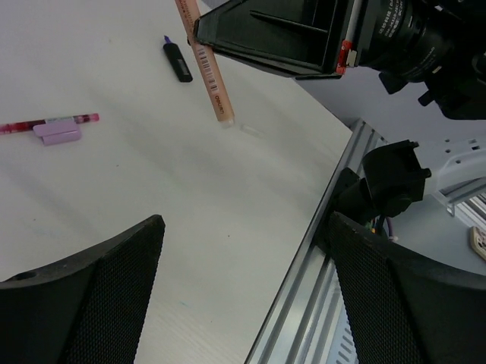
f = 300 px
Query: Would the gripper still be short of the pink pen at (80, 119) after advancing 39 centimeters in the direction it points?
Result: No.
Query: Does the end effector have to travel left to line up with the pink pen at (80, 119)?
Result: Yes.
Query: teleop check: sideways distance from claw to the orange pen at (193, 17), in cm? A rough figure will do. Just the number. Use signs: + is right.
Result: -3
